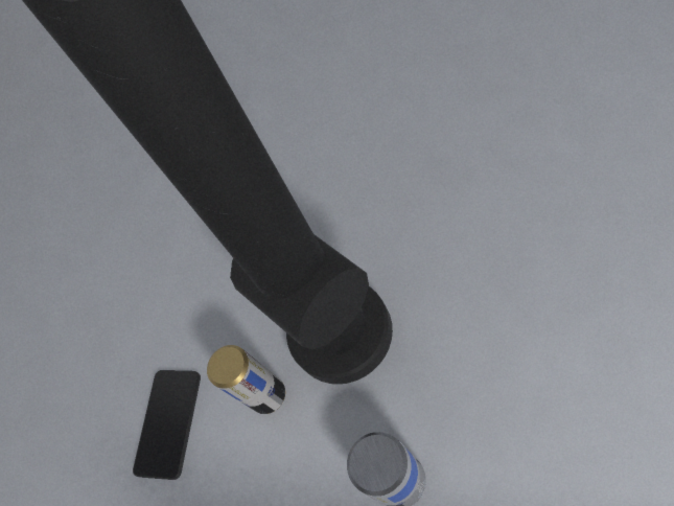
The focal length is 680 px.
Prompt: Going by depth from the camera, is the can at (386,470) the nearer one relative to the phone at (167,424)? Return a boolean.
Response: True

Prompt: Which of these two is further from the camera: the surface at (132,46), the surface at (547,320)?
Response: The surface at (547,320).

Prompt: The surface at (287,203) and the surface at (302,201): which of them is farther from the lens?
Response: The surface at (302,201).

